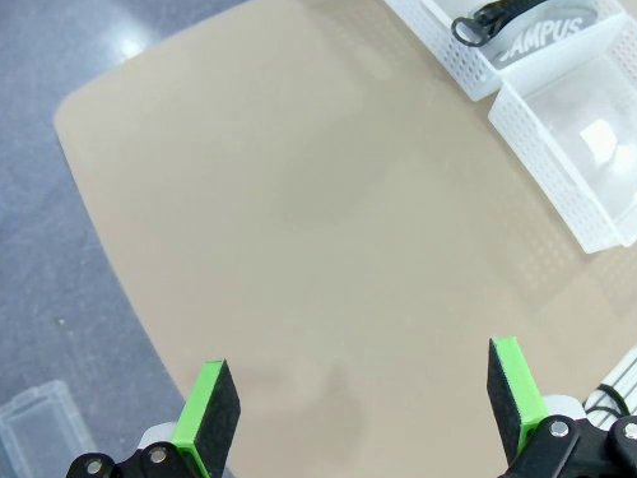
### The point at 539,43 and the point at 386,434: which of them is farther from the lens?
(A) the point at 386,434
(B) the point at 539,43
(B) the point at 539,43

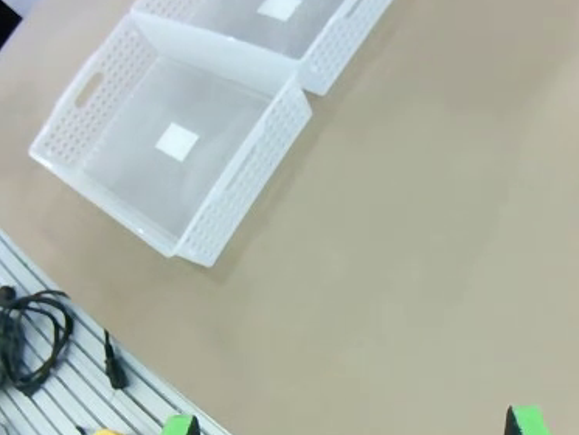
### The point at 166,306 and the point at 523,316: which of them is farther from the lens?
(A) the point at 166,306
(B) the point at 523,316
(A) the point at 166,306

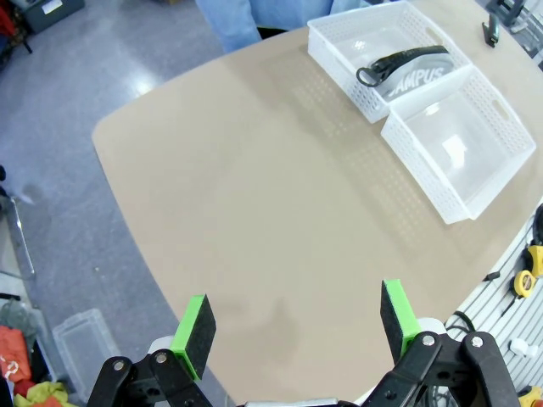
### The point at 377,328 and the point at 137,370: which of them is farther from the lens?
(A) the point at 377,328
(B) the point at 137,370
(A) the point at 377,328

